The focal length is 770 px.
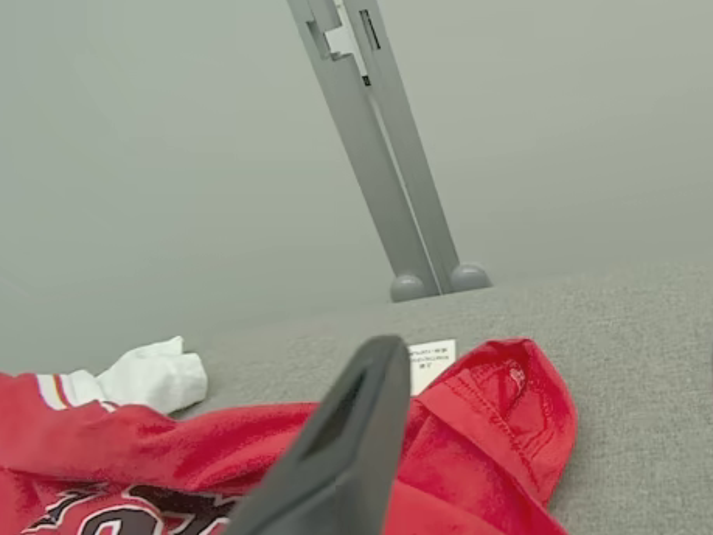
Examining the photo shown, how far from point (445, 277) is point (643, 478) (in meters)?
0.55

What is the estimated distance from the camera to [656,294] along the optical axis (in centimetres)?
37.9

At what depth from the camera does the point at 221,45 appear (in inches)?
30.05

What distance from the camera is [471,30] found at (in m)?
0.68

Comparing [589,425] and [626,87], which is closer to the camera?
[589,425]

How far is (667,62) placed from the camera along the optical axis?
2.086 ft

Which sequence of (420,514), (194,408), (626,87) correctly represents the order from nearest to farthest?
(420,514) < (194,408) < (626,87)

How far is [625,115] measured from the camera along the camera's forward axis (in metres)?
0.67

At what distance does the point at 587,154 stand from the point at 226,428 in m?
0.49

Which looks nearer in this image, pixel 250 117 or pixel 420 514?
pixel 420 514

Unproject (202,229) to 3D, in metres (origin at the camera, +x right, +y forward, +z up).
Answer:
(-0.156, 0.869, 0.039)

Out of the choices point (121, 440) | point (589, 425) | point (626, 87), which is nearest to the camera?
point (589, 425)

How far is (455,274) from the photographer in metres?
0.80

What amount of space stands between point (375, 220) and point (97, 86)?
294mm

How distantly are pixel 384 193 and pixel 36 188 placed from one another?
37.6 centimetres

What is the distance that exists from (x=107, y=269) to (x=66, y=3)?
0.931 ft

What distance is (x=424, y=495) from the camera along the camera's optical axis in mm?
260

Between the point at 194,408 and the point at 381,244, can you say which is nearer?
the point at 194,408

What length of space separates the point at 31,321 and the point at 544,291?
0.75 m

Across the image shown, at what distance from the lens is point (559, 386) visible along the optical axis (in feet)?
0.99

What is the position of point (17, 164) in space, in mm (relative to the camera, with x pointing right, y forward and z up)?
(-342, 894, 106)

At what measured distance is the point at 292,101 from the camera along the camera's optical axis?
77.0 centimetres

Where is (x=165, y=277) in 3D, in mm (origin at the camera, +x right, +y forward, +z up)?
(-203, 912, -12)
